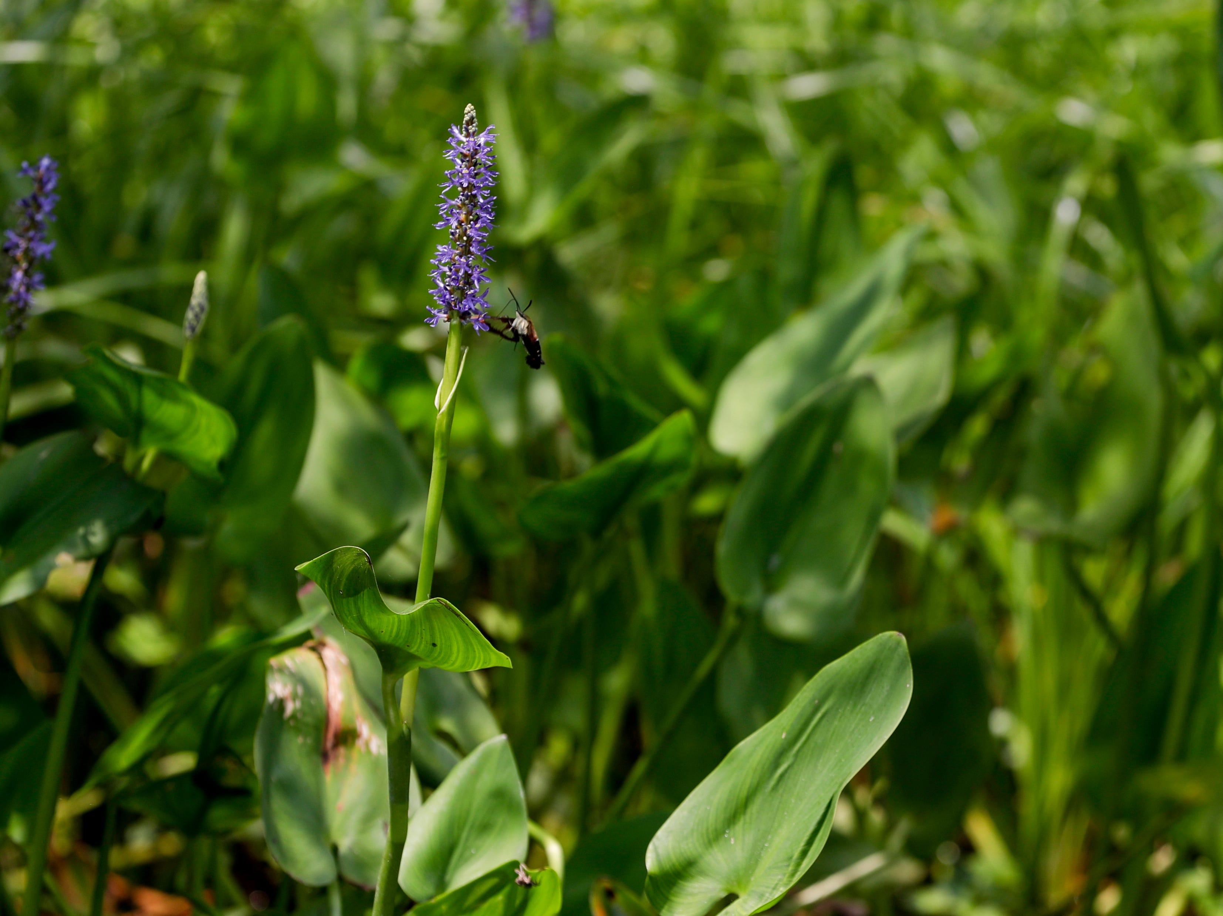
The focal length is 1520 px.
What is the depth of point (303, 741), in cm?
78.8
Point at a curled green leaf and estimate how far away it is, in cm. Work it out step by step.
Location: (400, 620)
Endpoints: (302, 564), (510, 667)
Size in pixels = √((510 - 302)² + (667 - 564)²) = 232 px
Real size ≈ 9.6 cm
Distance = focal length · real size / size in pixels = 1520 · 9.6 / 232 = 62.9 cm
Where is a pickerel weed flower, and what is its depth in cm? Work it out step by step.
Location: (466, 227)
Endpoints: (459, 318), (473, 108)
Size in pixels = √((473 - 459)² + (318 - 108)²) = 210 px
Real size ≈ 8.5 cm
Distance = focal length · real size / size in pixels = 1520 · 8.5 / 210 = 61.5 cm
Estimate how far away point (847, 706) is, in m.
0.698
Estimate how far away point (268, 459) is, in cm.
90.5
